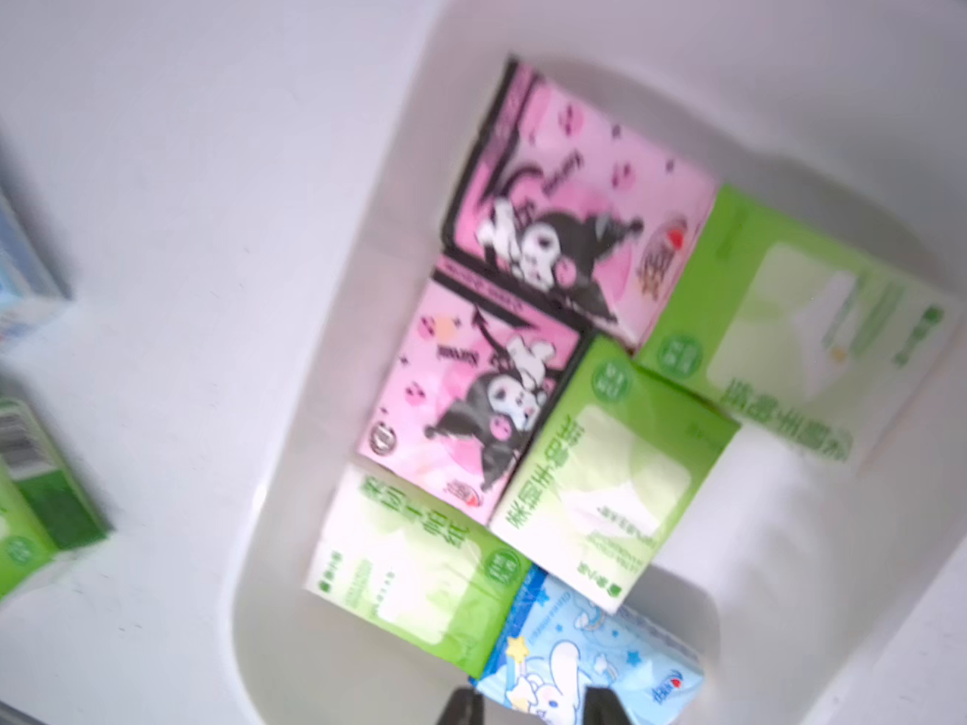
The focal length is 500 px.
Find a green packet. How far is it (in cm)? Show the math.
Pixel: (801, 333)
Endpoints: (682, 274), (913, 391)
Size in pixels = √((913 − 682)² + (391 − 274)²) = 259 px
Actual size ≈ 6.9 cm
Distance = focal length × actual size ÷ size in pixels = 500 × 6.9 ÷ 259 = 13.3 cm
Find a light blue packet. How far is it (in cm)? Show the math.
Pixel: (565, 649)
Endpoints: (505, 624), (676, 719)
Size in pixels = √((676 − 505)² + (719 − 624)²) = 196 px
Actual size ≈ 6.4 cm
Distance = focal length × actual size ÷ size in pixels = 500 × 6.4 ÷ 196 = 16.3 cm
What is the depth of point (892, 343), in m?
0.131
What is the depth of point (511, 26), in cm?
16.4
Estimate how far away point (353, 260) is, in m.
0.188
